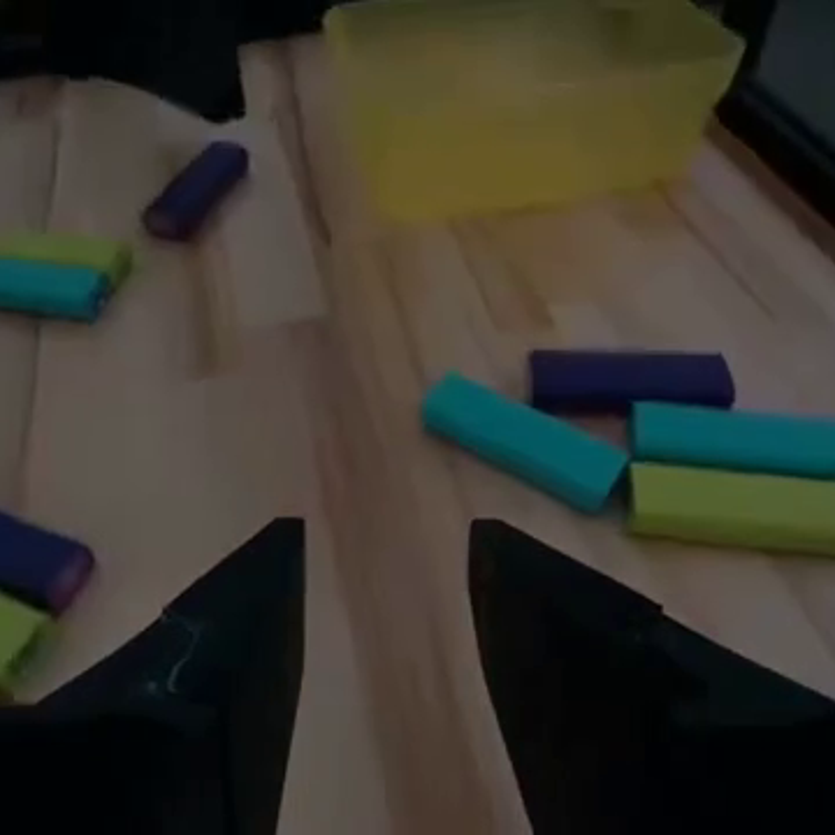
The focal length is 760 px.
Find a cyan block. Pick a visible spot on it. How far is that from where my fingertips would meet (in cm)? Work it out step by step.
Where the fingertips would meet: at (390, 551), depth ≈ 10.9 cm
Cyan block: at (525, 441), depth ≈ 27.4 cm
Ahead = object depth − fingertip depth = 27.4 − 10.9 = 16.5 cm
Right of the fingertips ≈ 6.5 cm
Down from the fingertips ≈ -1.2 cm
Straight-line distance = √(ahead² + right² + down²) = √(16.5² + 6.5² + (-1.2)²) = 17.8 cm
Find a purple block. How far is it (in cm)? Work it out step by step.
Position in the image: (585, 381)
Edge pixels: (532, 382), (731, 382)
Span in the image = 731 − 532 = 199 px
True span ≈ 7.4 cm
Distance from the camera = focal length × true span ÷ span in the image = 760 × 7.4 ÷ 199 = 28.3 cm
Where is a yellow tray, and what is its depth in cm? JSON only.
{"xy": [529, 103], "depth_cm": 34.3}
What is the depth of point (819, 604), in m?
0.240
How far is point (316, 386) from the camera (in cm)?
31.7
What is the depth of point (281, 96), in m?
0.489
